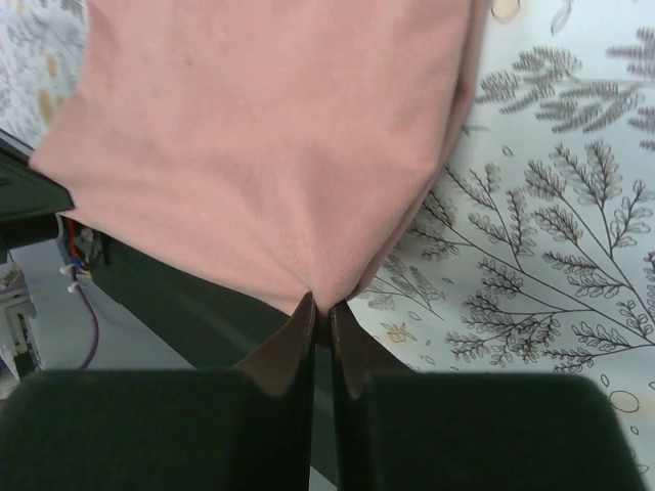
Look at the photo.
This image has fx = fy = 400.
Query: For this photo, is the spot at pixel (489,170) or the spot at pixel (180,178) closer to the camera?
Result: The spot at pixel (489,170) is in front.
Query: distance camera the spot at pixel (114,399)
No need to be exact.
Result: The depth is 3 cm.
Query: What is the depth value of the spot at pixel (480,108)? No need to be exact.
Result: Approximately 15 cm.
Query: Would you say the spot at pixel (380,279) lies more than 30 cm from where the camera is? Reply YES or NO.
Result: NO.
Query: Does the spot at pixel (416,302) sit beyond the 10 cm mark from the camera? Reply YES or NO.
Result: YES.
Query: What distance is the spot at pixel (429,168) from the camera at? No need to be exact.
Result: 15 cm or so.
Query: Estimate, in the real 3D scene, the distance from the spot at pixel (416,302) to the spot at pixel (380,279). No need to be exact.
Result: Estimated: 2 cm.
